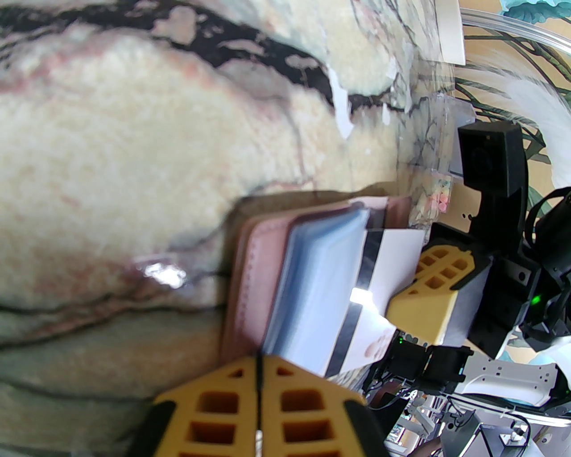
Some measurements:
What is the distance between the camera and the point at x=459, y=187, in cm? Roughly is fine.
That's 59 cm.
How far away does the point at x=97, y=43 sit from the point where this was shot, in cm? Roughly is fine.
I'd say 4 cm.
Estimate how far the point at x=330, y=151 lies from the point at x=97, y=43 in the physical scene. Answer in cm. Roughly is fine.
Somewhere around 8 cm.
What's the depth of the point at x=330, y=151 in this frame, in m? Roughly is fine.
The point at x=330, y=151 sits about 0.10 m away.
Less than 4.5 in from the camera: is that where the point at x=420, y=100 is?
nope
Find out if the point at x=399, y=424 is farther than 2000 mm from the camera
nope
